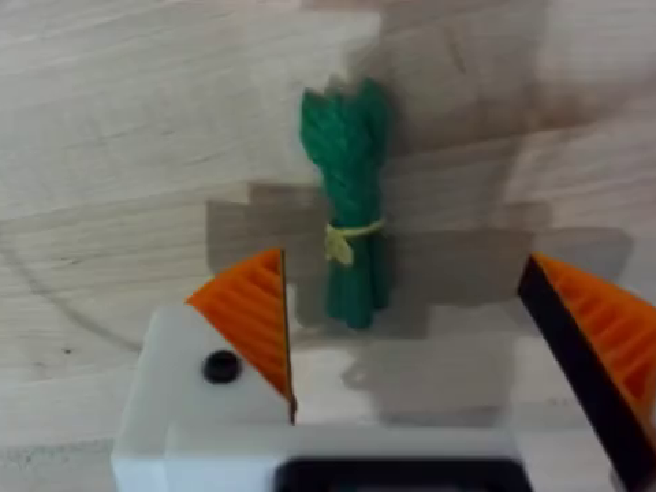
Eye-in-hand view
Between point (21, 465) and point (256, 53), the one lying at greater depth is point (21, 465).
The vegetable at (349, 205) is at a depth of 193 mm.
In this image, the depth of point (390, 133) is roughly 205 mm.
